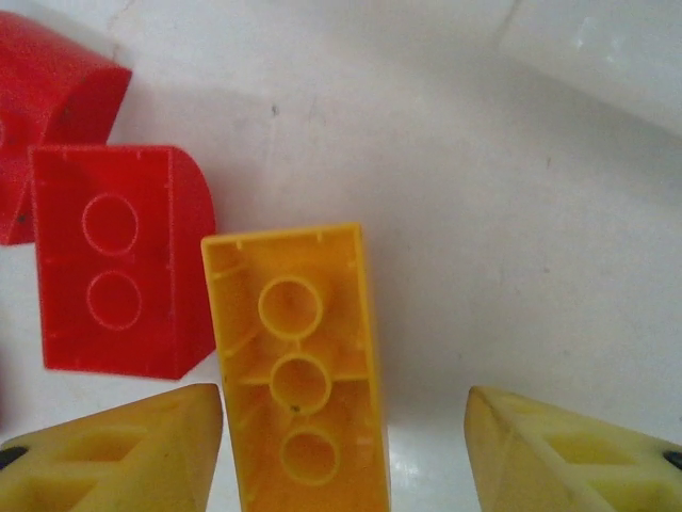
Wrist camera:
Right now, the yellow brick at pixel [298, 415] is 0.01 meters from the gripper tips.
